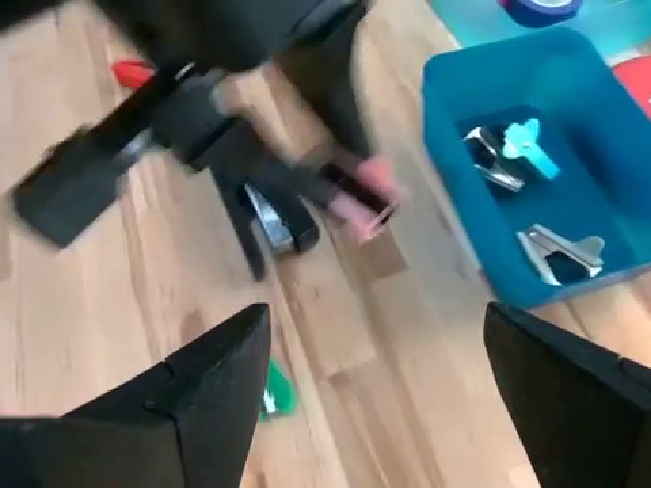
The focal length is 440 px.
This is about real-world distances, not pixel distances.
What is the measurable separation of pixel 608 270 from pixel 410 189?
151 mm

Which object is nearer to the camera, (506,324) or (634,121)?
(506,324)

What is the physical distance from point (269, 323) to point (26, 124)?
405 millimetres

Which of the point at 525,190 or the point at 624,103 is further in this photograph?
the point at 525,190

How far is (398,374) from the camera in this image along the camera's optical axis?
27.8cm

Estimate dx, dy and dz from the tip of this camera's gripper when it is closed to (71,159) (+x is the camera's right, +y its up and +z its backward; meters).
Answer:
(-0.092, 0.044, -0.026)

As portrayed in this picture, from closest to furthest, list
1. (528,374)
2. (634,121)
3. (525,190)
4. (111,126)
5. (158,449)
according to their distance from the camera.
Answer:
(158,449), (528,374), (111,126), (634,121), (525,190)

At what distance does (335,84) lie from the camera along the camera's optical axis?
17.7cm

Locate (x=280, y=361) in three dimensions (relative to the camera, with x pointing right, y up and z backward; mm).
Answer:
(-29, -76, -287)

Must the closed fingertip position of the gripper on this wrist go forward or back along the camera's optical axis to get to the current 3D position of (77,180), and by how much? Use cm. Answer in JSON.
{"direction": "forward", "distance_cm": 2.6}

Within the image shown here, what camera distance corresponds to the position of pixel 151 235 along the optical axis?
0.337 meters

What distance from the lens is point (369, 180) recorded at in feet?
0.635

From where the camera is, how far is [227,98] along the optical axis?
0.396 metres

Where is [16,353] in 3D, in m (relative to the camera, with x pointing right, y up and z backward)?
(-0.207, -0.074, -0.302)

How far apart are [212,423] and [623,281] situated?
0.998 ft

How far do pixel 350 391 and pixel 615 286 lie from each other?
0.195 metres

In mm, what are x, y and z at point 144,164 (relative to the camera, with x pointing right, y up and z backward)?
(-149, 65, -368)

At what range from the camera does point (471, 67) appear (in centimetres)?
32.4

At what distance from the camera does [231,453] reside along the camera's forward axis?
8.0cm

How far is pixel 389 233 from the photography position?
0.324 metres

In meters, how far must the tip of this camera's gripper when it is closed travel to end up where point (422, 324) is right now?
0.193

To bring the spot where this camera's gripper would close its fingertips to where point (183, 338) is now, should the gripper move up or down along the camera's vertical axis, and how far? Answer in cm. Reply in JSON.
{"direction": "down", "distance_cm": 4.4}

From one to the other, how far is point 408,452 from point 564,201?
0.215 m

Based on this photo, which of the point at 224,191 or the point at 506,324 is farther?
the point at 224,191

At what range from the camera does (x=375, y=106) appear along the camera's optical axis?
0.381m

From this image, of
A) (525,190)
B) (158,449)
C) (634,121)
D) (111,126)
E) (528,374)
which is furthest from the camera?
(525,190)

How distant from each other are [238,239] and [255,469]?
156 mm
